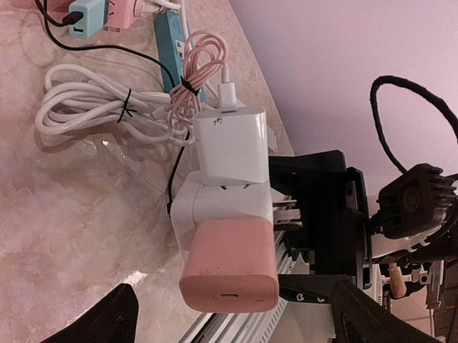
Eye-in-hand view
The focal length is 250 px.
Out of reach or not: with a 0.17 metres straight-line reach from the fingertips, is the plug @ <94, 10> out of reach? yes
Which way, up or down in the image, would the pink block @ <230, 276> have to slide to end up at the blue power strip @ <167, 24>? up
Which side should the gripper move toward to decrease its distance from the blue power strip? left
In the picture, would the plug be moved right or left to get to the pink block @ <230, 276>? right
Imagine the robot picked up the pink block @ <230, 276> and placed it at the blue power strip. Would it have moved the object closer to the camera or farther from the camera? farther
